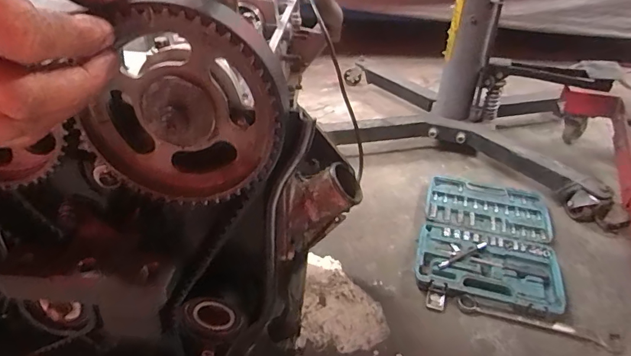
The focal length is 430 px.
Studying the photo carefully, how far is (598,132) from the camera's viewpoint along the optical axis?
1.44 m

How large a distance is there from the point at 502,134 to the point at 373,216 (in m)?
0.51

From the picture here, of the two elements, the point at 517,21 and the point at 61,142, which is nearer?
the point at 61,142

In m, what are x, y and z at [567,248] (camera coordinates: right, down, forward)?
(0.589, 0.165, 1.018)

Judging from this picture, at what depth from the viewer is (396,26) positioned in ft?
6.23

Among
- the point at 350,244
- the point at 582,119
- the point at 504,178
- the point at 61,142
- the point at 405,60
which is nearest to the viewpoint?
the point at 61,142

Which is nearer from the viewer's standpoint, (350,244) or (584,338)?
(584,338)

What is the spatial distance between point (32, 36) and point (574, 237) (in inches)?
46.30

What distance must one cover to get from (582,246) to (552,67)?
53.2 cm

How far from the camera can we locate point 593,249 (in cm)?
102.9

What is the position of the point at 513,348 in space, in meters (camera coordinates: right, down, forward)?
(0.357, 0.307, 0.785)

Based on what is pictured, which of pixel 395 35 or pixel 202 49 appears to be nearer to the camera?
pixel 202 49

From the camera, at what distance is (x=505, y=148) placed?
1221 millimetres

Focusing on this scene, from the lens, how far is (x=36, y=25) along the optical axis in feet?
0.54

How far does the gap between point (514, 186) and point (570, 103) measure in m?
0.41

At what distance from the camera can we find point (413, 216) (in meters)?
1.07

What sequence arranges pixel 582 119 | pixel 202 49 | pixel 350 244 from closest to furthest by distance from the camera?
pixel 202 49
pixel 350 244
pixel 582 119

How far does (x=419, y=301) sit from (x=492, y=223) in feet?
1.05

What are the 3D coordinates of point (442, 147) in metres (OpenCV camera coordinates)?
(0.397, -0.095, 1.363)

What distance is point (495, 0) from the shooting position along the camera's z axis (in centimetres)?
111.0

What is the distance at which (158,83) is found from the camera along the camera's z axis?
0.23m

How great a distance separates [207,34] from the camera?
0.21 metres

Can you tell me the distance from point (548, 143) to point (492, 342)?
37.65 inches
